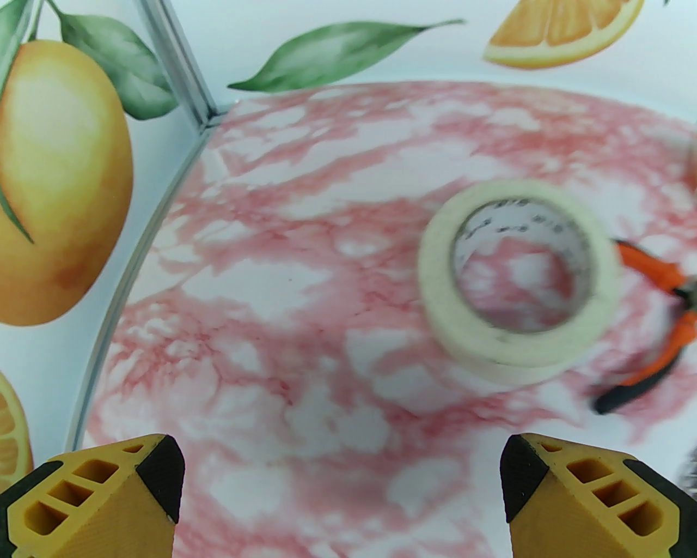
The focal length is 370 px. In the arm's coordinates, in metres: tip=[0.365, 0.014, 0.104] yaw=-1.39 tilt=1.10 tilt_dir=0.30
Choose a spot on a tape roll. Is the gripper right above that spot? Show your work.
Tape roll: pixel (520, 283)
Spot straight below the gripper: (364, 475)
Error right in the image ≈ 0.105 m
Error up in the image ≈ 0.101 m
Image right, in the arm's axes = (cos(yaw), sin(yaw)) = (cos(-1.39), sin(-1.39)) = (0.180, -0.984)
Image up, in the arm's axes = (-sin(yaw), cos(yaw)) = (0.984, 0.180)
Move = error right × image right + error up × image up = 0.105 × (0.180, -0.984) + 0.101 × (0.984, 0.180) = (0.118, -0.085) m
New position = tip + move = (0.365, 0.014) + (0.118, -0.085) = (0.483, -0.071) m
Distance to move = √(0.118² + (-0.085)²) = 0.145 m
Lined up (within 0.02 m)? 0.145 ≥ 0.02, so no
